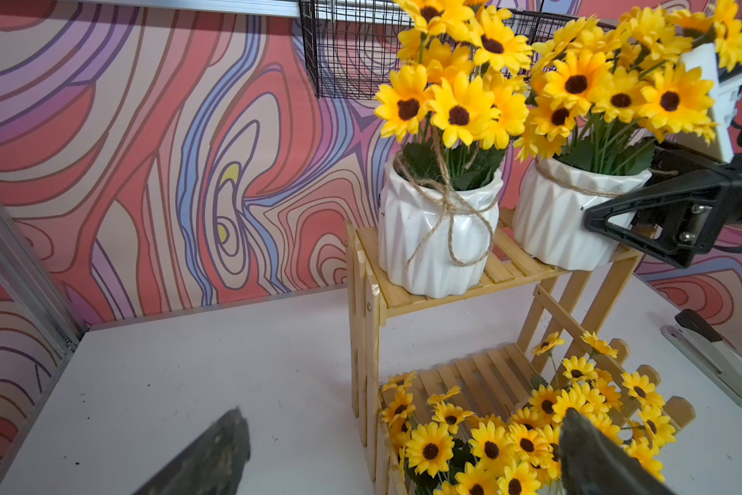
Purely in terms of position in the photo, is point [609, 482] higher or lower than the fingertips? Lower.
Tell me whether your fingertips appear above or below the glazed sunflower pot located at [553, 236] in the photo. Below.
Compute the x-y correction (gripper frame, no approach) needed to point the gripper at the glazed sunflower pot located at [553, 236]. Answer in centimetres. Right: 13.3 centimetres / down: 2.3 centimetres.
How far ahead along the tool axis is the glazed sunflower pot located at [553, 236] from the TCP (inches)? 7.2 inches.
